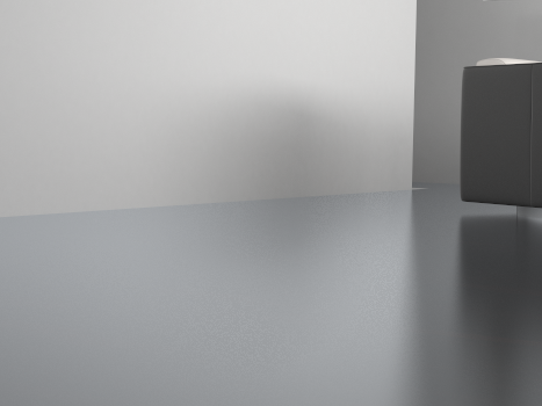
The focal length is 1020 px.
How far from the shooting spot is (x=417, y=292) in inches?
80.8

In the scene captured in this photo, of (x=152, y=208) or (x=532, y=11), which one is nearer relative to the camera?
(x=152, y=208)

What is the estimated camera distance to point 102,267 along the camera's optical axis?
2358 mm

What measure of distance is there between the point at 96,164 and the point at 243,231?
994 millimetres

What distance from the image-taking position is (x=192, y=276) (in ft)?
7.32

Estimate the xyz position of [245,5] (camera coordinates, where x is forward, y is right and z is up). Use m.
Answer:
(4.96, -0.13, 0.96)

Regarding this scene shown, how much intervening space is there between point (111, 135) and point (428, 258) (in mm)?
1869

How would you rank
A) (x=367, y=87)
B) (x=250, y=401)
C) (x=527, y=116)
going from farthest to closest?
(x=367, y=87) > (x=527, y=116) > (x=250, y=401)

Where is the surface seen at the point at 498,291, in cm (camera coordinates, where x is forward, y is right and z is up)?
(209, 46, -18)

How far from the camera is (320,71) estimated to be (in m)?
5.68

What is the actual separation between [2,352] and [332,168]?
450 centimetres

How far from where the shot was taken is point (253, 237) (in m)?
3.16

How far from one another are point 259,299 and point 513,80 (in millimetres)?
2729

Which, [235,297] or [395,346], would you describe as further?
[235,297]

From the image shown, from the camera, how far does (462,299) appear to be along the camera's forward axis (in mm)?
1970

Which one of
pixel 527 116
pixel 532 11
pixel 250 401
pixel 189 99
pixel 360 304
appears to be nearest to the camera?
pixel 250 401

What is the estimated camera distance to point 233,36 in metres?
4.89

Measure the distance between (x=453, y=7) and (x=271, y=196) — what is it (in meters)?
3.57

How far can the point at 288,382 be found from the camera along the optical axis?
128 cm

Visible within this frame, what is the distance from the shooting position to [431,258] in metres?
2.69

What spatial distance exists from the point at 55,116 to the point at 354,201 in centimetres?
189

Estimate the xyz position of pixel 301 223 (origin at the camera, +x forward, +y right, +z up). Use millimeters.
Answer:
(3752, 110, -71)
